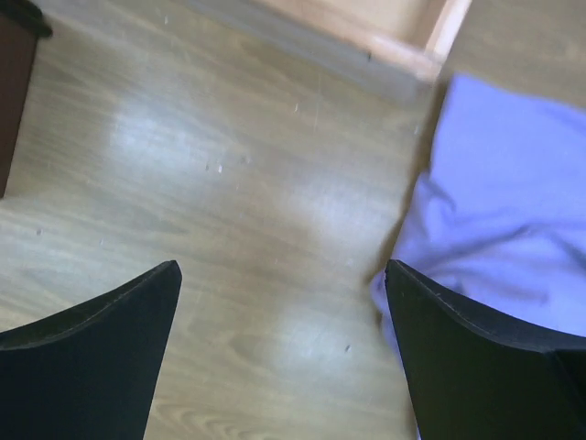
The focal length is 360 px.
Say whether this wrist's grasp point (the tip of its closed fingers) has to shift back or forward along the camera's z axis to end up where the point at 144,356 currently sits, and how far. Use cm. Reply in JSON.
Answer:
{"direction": "back", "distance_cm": 3.5}

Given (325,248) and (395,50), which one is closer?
(395,50)

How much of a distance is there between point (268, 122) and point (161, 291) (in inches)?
6.83

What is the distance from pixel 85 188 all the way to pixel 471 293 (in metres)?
0.273

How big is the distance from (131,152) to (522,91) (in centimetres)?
30.5

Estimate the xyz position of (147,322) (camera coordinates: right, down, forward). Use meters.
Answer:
(-0.048, 0.033, 0.117)

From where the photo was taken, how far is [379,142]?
0.903 ft

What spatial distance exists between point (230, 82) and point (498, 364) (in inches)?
9.93

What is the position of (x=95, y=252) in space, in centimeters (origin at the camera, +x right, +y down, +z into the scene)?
(-14.9, 2.3, 26.6)

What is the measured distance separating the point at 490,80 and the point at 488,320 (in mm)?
258

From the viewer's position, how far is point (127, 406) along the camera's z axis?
102 mm

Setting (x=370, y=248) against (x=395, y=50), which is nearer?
(x=395, y=50)

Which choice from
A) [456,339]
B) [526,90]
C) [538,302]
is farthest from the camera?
[526,90]

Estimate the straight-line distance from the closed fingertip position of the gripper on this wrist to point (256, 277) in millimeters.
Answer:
130

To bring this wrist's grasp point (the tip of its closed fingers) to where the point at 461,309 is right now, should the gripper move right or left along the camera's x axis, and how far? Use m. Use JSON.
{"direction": "right", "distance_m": 0.049}

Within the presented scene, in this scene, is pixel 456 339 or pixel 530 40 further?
pixel 530 40

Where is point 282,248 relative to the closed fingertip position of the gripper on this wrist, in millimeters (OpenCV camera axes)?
(-4, 1, 126)

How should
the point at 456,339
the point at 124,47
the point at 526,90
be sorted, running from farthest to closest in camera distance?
the point at 526,90 → the point at 124,47 → the point at 456,339

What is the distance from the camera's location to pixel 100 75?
25.9 centimetres

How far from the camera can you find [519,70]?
279 mm

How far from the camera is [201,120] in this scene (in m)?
0.266

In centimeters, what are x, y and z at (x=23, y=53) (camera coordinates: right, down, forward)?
(-17.5, -10.8, 22.8)

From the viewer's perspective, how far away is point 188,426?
279 mm

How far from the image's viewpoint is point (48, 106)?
25.8 centimetres

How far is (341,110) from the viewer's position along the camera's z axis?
27.2cm

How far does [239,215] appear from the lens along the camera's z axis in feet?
0.891

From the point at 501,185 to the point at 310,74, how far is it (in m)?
0.163
